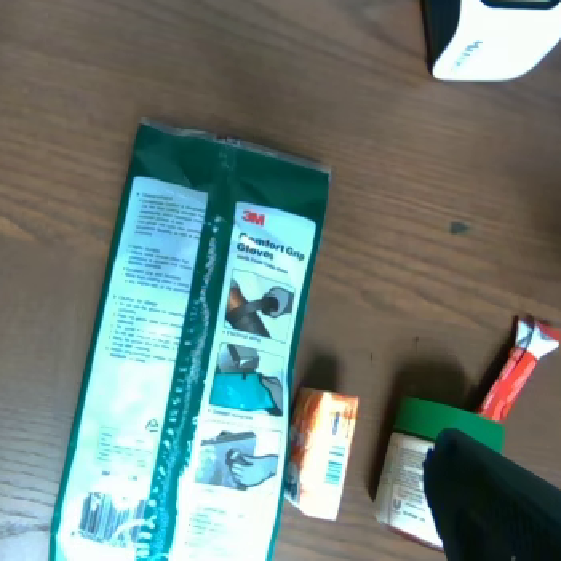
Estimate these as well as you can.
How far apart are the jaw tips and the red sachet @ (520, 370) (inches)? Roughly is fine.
Roughly 15 in.
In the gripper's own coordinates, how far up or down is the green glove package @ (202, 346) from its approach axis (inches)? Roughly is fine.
Down: 4 in.
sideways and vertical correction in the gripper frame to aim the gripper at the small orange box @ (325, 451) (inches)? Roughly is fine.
Right: 3 in; down: 7 in.
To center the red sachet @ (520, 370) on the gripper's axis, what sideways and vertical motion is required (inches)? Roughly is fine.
Right: 9 in; down: 6 in.
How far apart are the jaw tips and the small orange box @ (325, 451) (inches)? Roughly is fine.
Roughly 10 in.
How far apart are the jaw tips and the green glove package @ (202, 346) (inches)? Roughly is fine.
Roughly 9 in.
